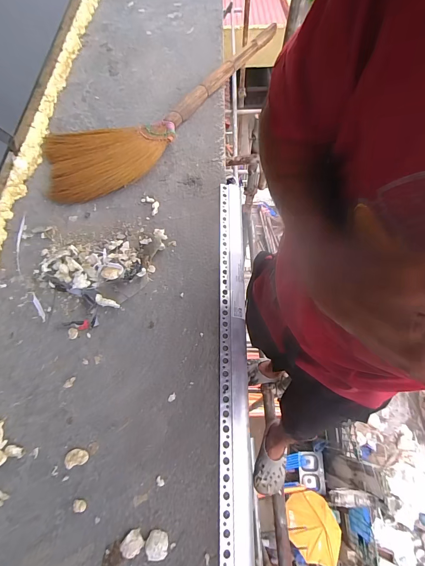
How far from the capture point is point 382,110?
7.02 inches

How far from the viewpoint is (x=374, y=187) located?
7.95 inches

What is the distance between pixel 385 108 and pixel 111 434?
0.480m

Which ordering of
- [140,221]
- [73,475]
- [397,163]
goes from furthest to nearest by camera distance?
[140,221], [73,475], [397,163]

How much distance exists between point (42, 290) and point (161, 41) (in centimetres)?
83.0

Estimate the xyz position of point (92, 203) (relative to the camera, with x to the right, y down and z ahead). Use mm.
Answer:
(-250, -166, 609)

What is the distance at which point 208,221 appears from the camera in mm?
583

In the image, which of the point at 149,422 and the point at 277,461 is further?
the point at 277,461

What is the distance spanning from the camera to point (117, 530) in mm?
374

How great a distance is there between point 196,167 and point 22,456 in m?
0.601

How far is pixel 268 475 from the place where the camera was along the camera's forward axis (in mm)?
1087

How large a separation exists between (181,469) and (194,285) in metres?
0.280

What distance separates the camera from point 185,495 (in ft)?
1.277

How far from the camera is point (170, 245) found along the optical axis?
1.840 feet

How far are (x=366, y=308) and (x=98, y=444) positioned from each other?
41.3 centimetres

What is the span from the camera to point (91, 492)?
395 mm

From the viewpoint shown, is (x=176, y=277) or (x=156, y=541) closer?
(x=156, y=541)

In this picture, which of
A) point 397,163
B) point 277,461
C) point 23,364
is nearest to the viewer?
point 397,163

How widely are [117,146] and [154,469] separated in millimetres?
633

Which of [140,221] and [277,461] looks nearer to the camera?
[140,221]

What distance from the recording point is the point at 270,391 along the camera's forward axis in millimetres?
1249

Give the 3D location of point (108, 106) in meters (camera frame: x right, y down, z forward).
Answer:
(-0.266, -0.449, 0.748)

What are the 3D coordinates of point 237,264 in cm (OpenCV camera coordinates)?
(4.7, -3.5, 54.0)
